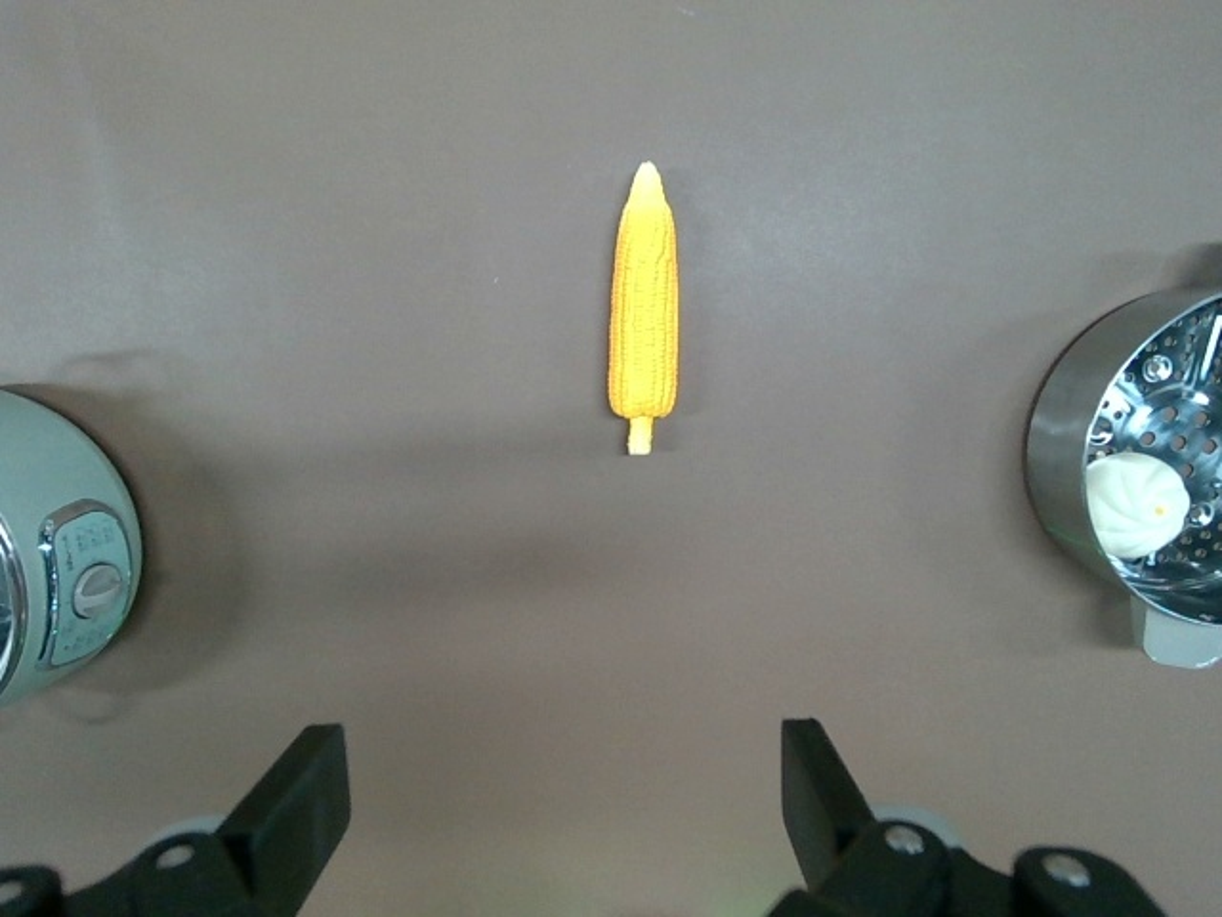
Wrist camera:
<question>What's the physical length of the corn?
(A) 14.6 centimetres (B) 10.2 centimetres (C) 20.9 centimetres</question>
<answer>C</answer>
